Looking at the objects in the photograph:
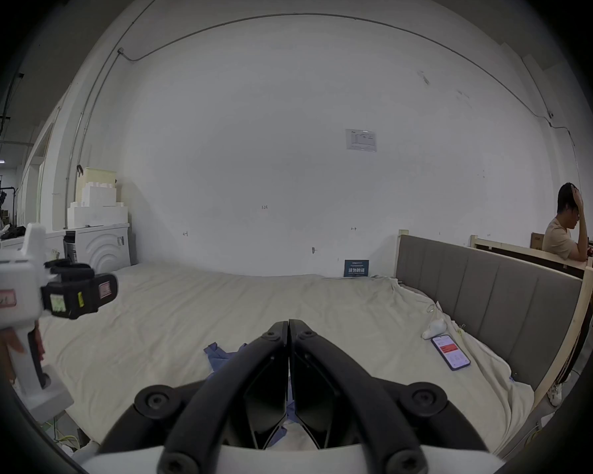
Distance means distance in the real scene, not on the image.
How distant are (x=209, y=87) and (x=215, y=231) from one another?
126.2 cm

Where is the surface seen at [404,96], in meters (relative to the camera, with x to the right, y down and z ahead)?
(0.902, -1.162, 1.105)

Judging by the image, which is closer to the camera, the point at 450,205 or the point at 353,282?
the point at 353,282

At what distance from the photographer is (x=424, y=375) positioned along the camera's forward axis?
0.332 metres

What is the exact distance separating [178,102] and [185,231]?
47.41 inches

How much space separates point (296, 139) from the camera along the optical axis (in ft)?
3.928

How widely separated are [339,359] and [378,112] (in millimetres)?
1586

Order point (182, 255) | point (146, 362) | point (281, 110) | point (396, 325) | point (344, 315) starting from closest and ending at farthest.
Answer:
point (146, 362) → point (396, 325) → point (344, 315) → point (281, 110) → point (182, 255)

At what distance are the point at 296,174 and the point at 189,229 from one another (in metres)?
0.899

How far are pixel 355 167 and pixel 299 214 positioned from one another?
50.6 centimetres

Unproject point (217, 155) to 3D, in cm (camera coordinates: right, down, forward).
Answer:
(-57.6, -60.5, 123.0)

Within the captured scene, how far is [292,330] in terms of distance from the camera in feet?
0.300

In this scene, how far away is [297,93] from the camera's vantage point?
1.152m

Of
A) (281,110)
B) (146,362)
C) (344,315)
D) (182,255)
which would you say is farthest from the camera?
(182,255)

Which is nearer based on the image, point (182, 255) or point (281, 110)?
point (281, 110)

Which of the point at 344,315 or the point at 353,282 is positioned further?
the point at 353,282

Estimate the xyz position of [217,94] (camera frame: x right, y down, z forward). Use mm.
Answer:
(-642, -1176, 1172)

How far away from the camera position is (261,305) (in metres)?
0.778

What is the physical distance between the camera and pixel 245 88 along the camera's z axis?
1.159 meters

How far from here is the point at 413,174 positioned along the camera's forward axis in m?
1.179

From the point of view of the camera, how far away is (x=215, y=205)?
1267 millimetres

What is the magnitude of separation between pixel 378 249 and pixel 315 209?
525 mm

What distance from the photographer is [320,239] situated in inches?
49.49
